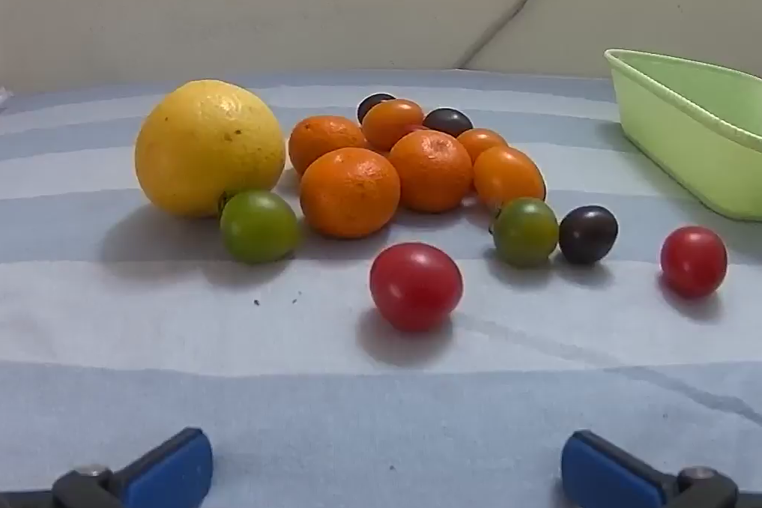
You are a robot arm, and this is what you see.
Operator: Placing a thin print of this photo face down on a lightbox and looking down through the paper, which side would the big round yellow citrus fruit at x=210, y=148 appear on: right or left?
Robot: right
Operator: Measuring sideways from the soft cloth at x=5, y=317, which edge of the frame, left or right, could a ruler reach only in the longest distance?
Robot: right
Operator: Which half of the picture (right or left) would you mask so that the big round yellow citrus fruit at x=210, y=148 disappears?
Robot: left
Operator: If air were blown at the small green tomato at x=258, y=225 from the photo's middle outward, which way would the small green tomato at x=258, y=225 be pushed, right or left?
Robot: left
